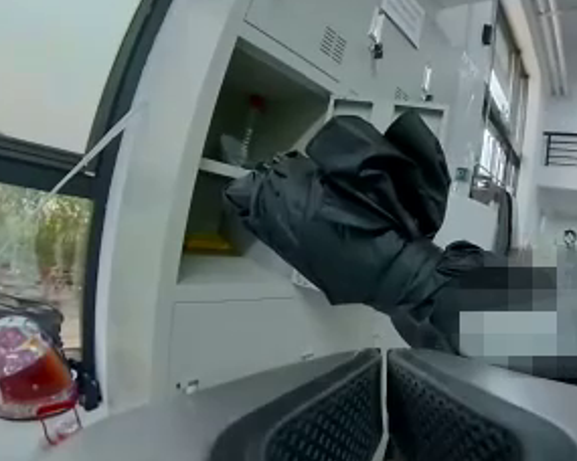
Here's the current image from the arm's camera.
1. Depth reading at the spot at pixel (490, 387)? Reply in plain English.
Approximately 6.5 cm.
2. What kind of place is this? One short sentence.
It's an indoor space with pale metal storage compartments and windows.
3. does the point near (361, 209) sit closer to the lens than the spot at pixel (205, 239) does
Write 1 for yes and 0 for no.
1
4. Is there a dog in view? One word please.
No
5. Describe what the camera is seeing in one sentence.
Something wrapped in black fabric is in front of open pale storage compartments, with dark textured gripper pads at the bottom and a red, rounded object by a window on the left.
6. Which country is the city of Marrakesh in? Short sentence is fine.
Marrakesh is in Morocco.
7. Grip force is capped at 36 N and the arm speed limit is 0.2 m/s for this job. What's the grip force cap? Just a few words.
36 N
